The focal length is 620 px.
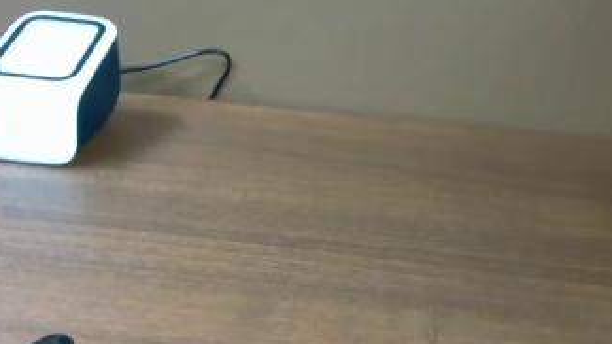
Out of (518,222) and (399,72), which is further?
(399,72)

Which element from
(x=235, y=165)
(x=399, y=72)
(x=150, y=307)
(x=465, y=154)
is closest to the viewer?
(x=150, y=307)

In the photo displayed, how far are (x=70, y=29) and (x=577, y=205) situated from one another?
457mm

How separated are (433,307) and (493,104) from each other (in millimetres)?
304

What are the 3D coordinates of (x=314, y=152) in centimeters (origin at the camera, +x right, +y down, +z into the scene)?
(1.0, -1.8, 55.6)

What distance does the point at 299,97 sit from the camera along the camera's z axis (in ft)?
2.091

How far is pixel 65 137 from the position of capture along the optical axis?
0.494 meters

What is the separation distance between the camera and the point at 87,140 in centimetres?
54.8

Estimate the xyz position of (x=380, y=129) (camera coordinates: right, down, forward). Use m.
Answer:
(0.076, -0.043, 0.605)

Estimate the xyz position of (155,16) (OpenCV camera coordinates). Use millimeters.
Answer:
(-144, -153, 613)

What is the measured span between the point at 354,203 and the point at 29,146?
10.07 inches

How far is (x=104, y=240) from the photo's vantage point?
0.427m

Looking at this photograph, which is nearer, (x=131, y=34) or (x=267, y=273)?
(x=267, y=273)

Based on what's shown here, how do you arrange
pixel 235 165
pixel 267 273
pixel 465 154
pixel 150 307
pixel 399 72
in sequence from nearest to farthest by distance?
pixel 150 307 < pixel 267 273 < pixel 235 165 < pixel 465 154 < pixel 399 72

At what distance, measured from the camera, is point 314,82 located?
627mm

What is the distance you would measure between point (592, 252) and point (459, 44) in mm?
248

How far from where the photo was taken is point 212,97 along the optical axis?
2.125 feet

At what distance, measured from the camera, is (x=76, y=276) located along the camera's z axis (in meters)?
0.395

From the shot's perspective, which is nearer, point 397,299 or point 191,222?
point 397,299

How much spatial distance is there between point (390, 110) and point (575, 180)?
0.651ft

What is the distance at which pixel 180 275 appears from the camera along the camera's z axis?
40.1 cm

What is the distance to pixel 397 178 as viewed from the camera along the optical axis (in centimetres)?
52.3

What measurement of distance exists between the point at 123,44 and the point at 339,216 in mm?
308
